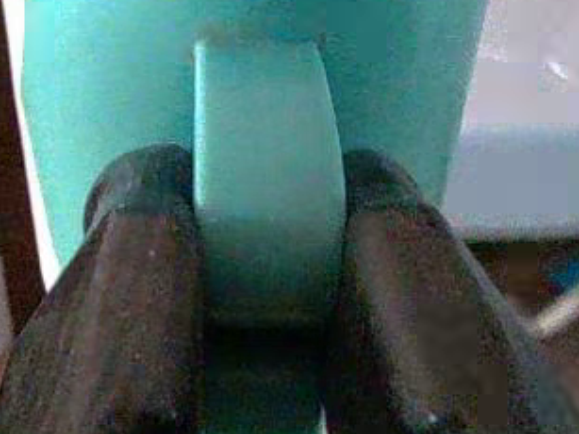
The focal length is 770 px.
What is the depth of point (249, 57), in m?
0.091
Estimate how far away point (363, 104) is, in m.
0.105
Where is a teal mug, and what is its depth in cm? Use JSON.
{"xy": [264, 10], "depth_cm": 9.3}
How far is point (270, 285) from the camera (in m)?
0.076
